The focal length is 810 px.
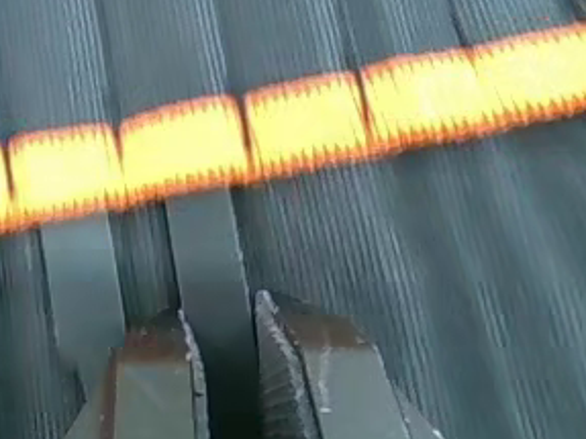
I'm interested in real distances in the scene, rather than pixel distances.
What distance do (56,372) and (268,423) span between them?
26 millimetres

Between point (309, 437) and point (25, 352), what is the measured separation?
4.2 centimetres

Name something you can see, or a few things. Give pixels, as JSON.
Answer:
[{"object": "tweezer", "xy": [221, 370]}]

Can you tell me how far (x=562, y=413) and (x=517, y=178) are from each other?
0.095 ft

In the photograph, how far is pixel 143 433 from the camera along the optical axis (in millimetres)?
67

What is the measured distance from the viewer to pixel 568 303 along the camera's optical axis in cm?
10.4

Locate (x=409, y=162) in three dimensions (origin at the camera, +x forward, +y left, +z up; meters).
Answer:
(0.106, -0.014, 0.007)

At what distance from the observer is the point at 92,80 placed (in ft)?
0.34

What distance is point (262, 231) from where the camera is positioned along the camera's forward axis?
0.334 ft

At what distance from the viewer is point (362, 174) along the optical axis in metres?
0.10

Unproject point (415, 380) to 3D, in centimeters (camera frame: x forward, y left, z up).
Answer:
(10.0, -1.4, -1.9)

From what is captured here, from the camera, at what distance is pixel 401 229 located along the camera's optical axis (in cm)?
10.4

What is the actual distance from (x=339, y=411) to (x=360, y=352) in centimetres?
1.1

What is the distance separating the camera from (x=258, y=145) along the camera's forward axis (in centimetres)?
10.3

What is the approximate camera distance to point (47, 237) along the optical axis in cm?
9.7
